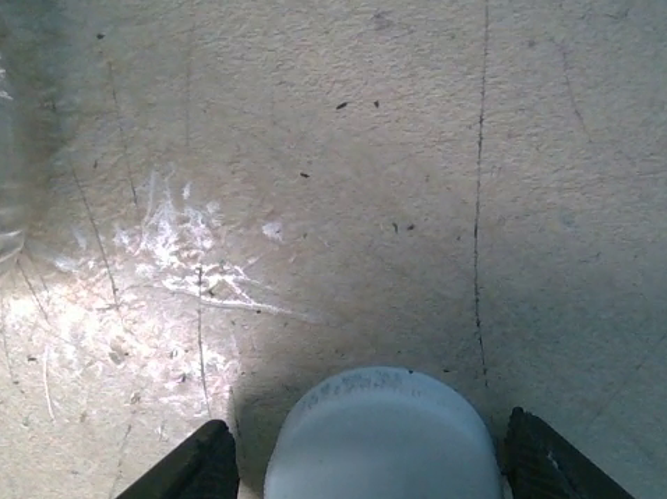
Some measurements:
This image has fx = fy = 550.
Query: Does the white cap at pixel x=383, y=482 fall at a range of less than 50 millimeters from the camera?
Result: no
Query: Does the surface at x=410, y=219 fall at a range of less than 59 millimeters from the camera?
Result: no
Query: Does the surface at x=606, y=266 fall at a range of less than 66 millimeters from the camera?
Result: no
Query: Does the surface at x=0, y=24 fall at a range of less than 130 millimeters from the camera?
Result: yes
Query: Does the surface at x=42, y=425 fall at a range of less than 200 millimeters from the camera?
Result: yes
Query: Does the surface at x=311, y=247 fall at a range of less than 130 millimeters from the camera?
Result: yes
